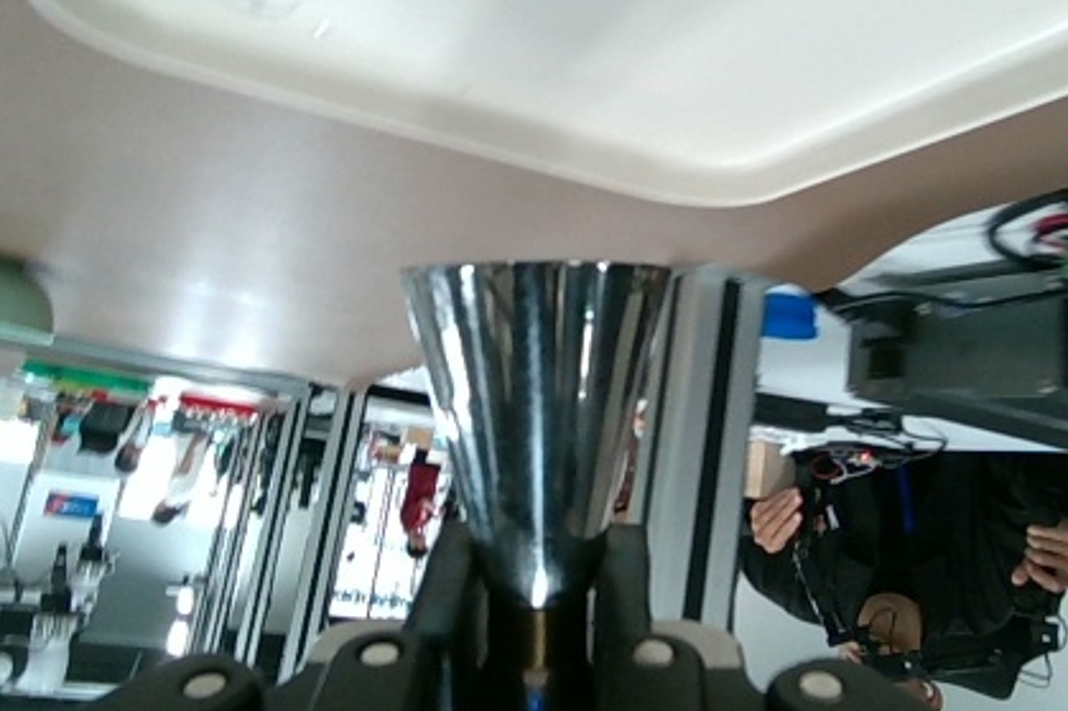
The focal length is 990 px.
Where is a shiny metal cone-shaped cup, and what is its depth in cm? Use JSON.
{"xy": [534, 347], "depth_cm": 12.9}
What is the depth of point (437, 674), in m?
0.123
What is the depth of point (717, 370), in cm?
46.0
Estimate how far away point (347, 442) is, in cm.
156.6
